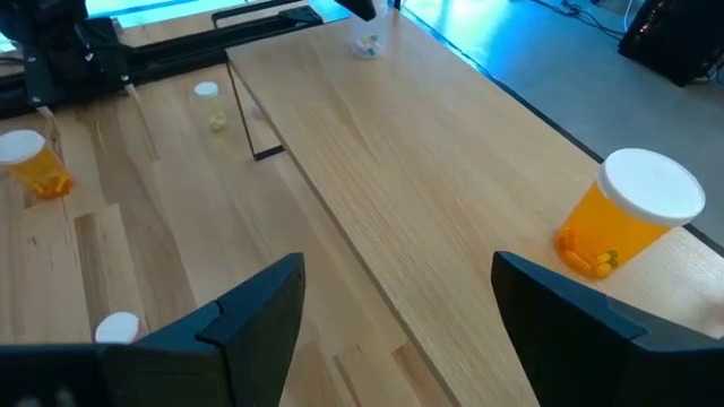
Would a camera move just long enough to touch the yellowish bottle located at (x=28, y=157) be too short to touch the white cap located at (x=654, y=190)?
no
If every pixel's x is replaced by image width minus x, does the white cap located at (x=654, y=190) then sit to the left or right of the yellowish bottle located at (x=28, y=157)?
left
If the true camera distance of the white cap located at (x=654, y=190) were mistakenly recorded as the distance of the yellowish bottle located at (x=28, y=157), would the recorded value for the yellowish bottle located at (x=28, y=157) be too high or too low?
too low
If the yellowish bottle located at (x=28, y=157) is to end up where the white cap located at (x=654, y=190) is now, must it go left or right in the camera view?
right
